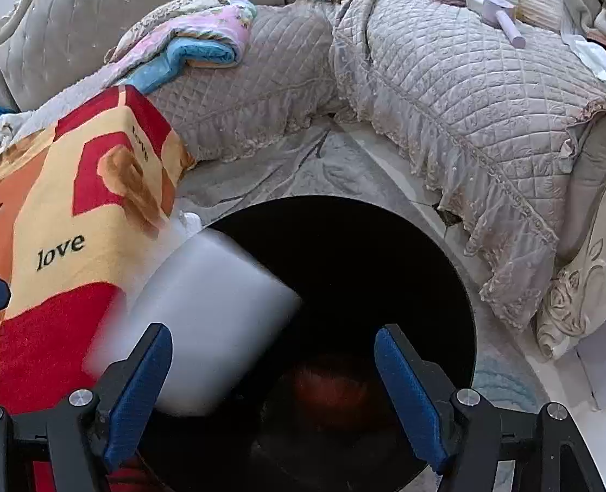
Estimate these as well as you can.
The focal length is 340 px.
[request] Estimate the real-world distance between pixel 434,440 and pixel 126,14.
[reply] Looks like 1.654 m.
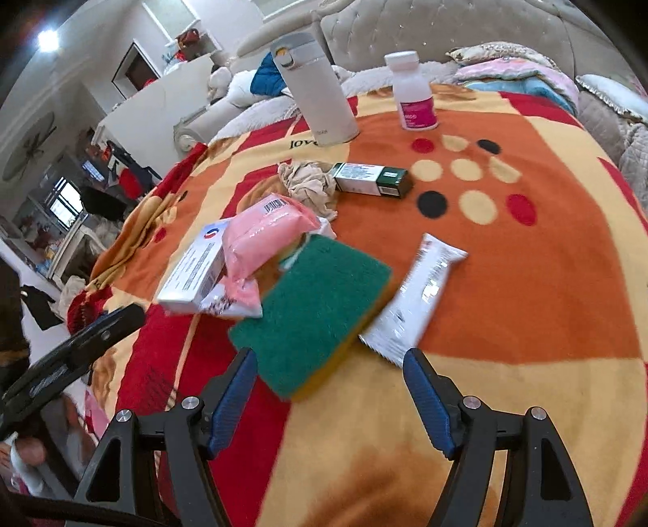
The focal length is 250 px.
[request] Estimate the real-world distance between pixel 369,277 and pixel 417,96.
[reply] Looks like 0.244 m.
